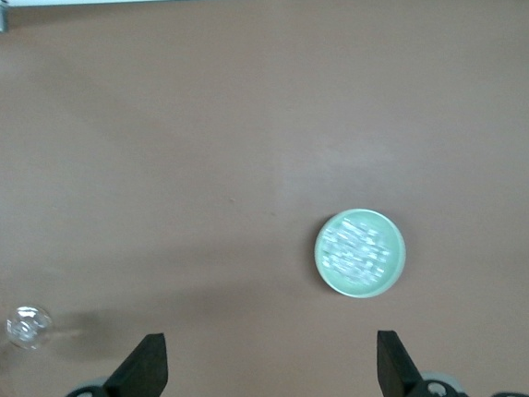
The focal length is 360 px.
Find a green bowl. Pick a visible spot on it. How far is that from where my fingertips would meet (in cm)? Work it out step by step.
Where the fingertips would meet: pixel (272, 338), depth ≈ 16.4 cm
Green bowl: pixel (390, 238), depth ≈ 56.8 cm
Forward = object depth - fingertip depth = 56.8 - 16.4 = 40.4 cm
Right of the fingertips ≈ 16.2 cm
Down from the fingertips ≈ -1.1 cm
Total distance = √(forward² + right² + down²) = √(40.4² + 16.2² + (-1.1)²) = 43.5 cm
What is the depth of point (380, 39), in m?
0.587
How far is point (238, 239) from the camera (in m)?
0.582
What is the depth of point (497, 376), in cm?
61.3
